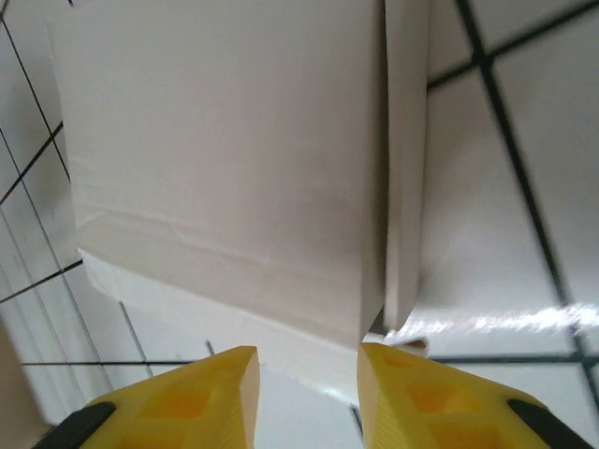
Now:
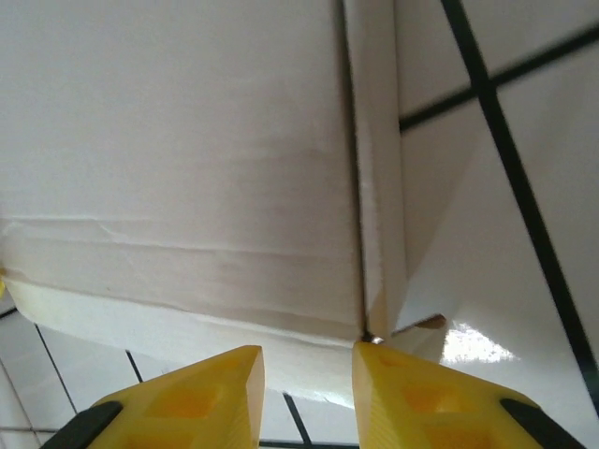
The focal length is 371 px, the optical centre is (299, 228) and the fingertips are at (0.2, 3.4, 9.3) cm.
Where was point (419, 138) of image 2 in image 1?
[438, 100]
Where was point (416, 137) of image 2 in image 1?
[436, 98]
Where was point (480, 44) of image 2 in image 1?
[480, 17]
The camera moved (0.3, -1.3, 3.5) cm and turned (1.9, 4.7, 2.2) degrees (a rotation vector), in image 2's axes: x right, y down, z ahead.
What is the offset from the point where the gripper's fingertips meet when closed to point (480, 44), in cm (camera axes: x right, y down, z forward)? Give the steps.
Same point in image 1: (480, 17)
Lens distortion: small
With the camera's turn undone = (480, 17) rotated by (-1.9, -4.7, -2.2) degrees = (433, 34)
Disparity in x = 433 - 480 = -47 px
Pixels from centre = 433 - 299 = 134 px
Depth = (focal length · move right - pixels from centre · move ahead) / disparity = (371 · 0.3 - 134 · 3.5) / (-47) = (111.3 - 469) / (-47) = -357.7 / (-47) = 7.6 cm
Right of the camera = (x - centre x) · depth / focal length = (480 - 299) · 7.6 / 371 = 3.7 cm
Down from the camera = (y - centre y) · depth / focal length = (44 - 228) · 7.6 / 371 = -3.8 cm
From the fingertips = (right, down, depth) - fingertips = (3.7, -3.8, 7.6) - (0.2, 3.4, 9.3) = (3.5, -7.2, -1.7) cm
Between the fingers? no
